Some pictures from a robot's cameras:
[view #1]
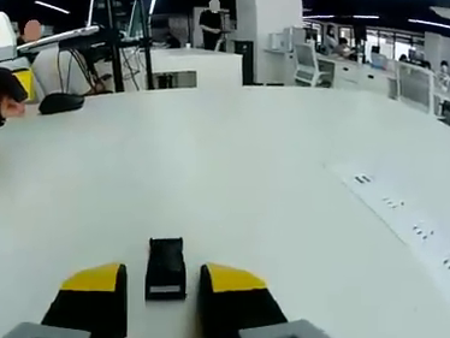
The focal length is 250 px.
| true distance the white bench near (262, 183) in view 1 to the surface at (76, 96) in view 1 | 43.1cm. |
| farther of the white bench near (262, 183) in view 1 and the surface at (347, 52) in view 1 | The surface at (347, 52) in view 1. |
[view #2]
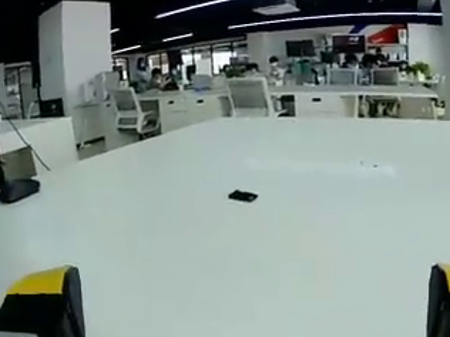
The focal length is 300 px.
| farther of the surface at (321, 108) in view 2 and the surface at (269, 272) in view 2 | The surface at (321, 108) in view 2. |
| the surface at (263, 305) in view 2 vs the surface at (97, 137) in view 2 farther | The surface at (97, 137) in view 2. |
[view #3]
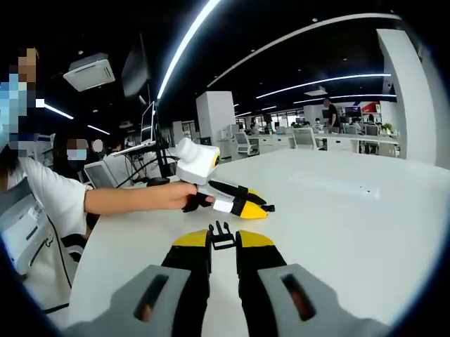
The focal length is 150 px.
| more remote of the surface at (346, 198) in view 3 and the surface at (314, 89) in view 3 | The surface at (314, 89) in view 3. |
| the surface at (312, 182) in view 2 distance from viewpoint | 48.6cm. |
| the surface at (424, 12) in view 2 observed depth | 401.5cm. |
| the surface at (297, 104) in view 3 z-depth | 489.4cm. |
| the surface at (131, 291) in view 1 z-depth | 11.2cm. |
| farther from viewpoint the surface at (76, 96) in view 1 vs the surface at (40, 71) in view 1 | The surface at (40, 71) in view 1. |
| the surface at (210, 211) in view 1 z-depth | 17.9cm. |
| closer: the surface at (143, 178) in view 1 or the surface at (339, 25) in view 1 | The surface at (143, 178) in view 1. |
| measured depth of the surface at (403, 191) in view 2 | 39.9cm. |
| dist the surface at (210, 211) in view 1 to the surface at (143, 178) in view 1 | 7.2cm. |
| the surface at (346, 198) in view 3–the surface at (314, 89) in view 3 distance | 602.0cm. |
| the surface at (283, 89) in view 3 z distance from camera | 458.1cm. |
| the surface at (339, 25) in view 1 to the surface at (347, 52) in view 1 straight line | 112.0cm. |
